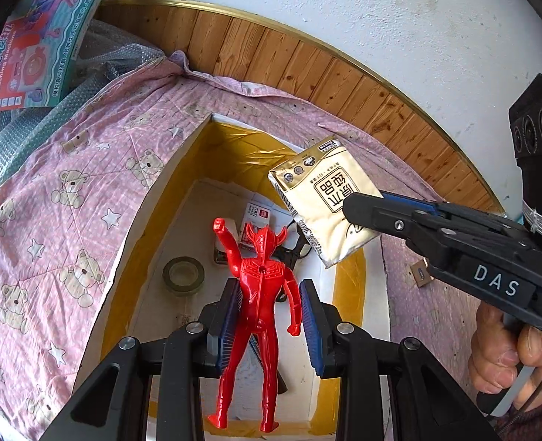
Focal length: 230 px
Is the tape roll at x=183, y=275 located more distant from the camera compared to the white box at x=175, y=160?
yep
Need to know the nearer one: point x=324, y=386 or point x=319, y=186.
Should be point x=319, y=186.
From the camera's point of view, is point x=214, y=35 or point x=314, y=376 farther away?
The farther one is point x=214, y=35.
Estimate depth: point x=182, y=300.
Around 22.7cm.
Give me the range from the camera to point x=325, y=373.
It's roughly 6.5cm from the lens.
What depth does the camera see point x=372, y=190 at?
I'd estimate 13.3cm.
Distance, the white box at x=175, y=160 to point x=324, y=386?
My estimate is 28.8cm.
What's the as-the-crow-flies distance from point x=319, y=186 to the tape roll at x=183, y=275?
approx 18.1cm
